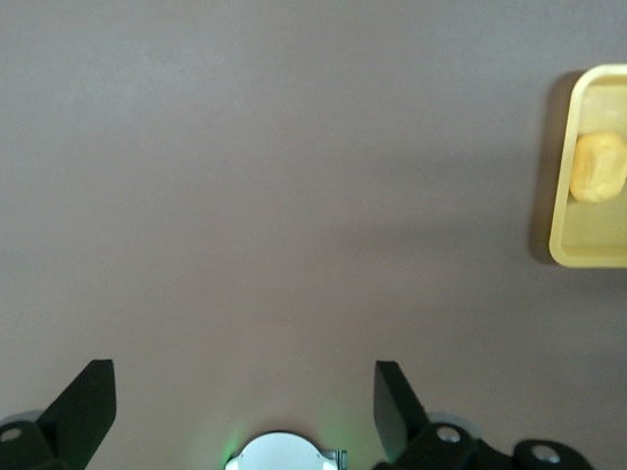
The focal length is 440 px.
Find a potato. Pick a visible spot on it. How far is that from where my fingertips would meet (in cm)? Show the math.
Where the fingertips would meet: pixel (245, 390), depth ≈ 16.4 cm
Potato: pixel (600, 167), depth ≈ 53.4 cm
Forward = object depth − fingertip depth = 53.4 − 16.4 = 37.0 cm
Right of the fingertips ≈ 41.0 cm
Down from the fingertips ≈ -13.0 cm
Straight-line distance = √(forward² + right² + down²) = √(37.0² + 41.0² + (-13.0)²) = 56.7 cm
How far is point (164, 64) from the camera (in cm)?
56.9
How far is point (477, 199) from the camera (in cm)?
58.9
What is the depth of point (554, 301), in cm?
61.8
